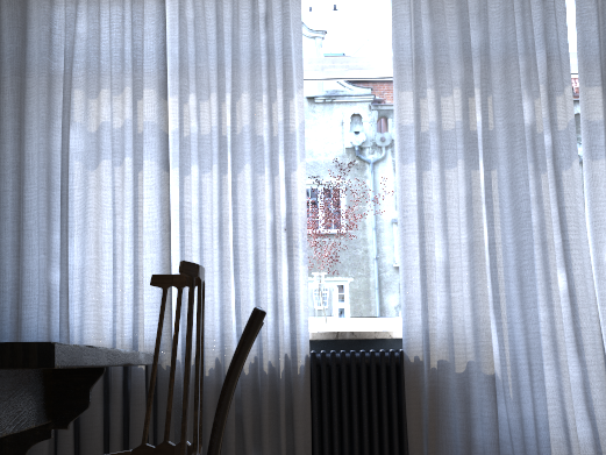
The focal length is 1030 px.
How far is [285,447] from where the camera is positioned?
472 centimetres

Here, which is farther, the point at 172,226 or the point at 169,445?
the point at 172,226

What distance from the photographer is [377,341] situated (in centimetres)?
502

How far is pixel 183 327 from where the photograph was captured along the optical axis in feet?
15.6

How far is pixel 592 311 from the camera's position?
490 cm

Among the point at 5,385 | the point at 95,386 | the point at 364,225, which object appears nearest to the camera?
the point at 5,385

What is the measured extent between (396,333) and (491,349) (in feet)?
1.48

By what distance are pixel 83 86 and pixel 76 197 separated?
0.54m

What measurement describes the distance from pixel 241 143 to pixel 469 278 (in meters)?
1.25

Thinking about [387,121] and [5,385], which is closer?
[5,385]

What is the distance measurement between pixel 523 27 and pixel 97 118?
82.6 inches

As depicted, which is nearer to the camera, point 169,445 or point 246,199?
point 169,445

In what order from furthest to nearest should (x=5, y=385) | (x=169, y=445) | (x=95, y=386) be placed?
(x=95, y=386)
(x=5, y=385)
(x=169, y=445)

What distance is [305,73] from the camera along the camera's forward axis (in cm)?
537

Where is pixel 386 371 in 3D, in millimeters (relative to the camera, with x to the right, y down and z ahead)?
(398, 691, 4984)

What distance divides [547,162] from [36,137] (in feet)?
8.02

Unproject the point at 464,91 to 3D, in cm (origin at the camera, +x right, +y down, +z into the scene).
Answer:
(77, -65, 500)

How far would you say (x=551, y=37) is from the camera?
5.05m

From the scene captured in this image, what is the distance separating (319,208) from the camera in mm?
4937

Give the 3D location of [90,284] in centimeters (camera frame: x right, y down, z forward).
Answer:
(-100, 27, 478)

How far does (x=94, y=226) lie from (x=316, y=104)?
1349mm

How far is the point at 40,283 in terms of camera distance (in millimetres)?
4770

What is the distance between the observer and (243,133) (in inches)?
194
